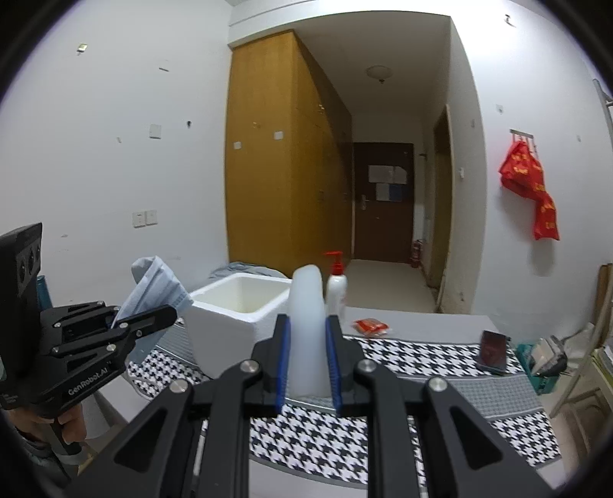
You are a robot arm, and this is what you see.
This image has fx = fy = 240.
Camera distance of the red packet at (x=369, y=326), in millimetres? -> 543 mm
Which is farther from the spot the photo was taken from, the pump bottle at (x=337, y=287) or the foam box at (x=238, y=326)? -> the pump bottle
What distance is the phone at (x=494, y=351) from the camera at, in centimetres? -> 38.0 cm
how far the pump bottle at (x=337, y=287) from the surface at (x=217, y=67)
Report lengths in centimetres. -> 200.2 cm
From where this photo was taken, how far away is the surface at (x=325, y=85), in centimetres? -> 205.9 cm
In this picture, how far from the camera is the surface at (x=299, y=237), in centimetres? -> 179.7 cm
